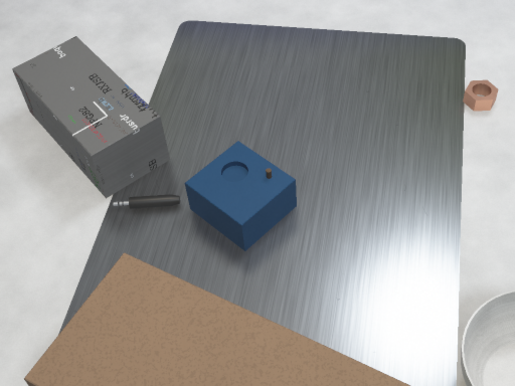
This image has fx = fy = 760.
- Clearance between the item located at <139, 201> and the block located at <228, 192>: 9 mm
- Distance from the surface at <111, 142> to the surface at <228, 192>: 104 mm
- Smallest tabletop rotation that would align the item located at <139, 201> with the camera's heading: 87°
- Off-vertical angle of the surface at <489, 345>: 45°
